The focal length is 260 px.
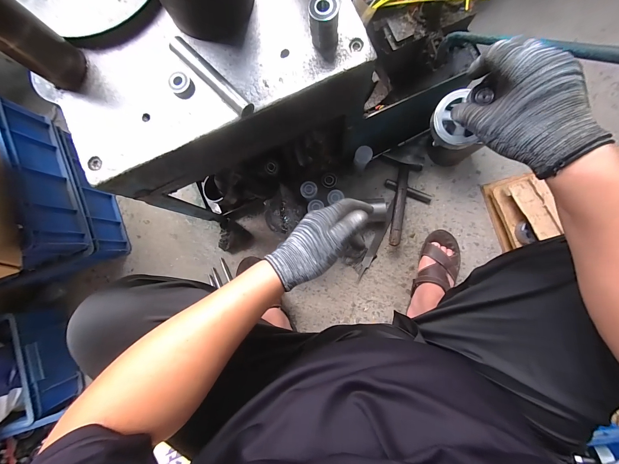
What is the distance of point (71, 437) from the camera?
23.0 cm

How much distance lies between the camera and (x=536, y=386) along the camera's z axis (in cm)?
31.5

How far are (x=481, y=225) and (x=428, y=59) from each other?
506mm

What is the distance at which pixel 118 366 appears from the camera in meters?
0.277

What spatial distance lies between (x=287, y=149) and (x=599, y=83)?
3.088 ft

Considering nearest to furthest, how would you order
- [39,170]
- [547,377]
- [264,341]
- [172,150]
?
[547,377] → [172,150] → [264,341] → [39,170]

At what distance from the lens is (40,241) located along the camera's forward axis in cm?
57.1

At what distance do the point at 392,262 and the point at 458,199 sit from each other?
269 mm

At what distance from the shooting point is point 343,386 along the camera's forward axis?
0.908 ft

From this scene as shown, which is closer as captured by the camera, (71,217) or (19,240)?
(19,240)

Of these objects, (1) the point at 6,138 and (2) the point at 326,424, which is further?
(1) the point at 6,138

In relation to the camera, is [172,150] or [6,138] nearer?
[172,150]

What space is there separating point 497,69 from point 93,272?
1.086 m

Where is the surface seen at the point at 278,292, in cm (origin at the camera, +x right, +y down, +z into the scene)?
(-3.8, 7.5, 32.3)

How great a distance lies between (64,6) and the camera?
38.6 cm

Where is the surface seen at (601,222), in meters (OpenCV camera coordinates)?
(0.262, -0.009, 0.236)

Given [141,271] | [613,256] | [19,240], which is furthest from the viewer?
[141,271]

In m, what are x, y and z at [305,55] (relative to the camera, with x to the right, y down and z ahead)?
(-0.006, -0.257, 0.383)

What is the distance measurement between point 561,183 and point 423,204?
0.540 metres

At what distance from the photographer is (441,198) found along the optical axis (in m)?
0.782

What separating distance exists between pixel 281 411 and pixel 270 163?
0.566m

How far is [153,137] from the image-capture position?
0.386 m

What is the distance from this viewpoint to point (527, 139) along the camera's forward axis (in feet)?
0.837
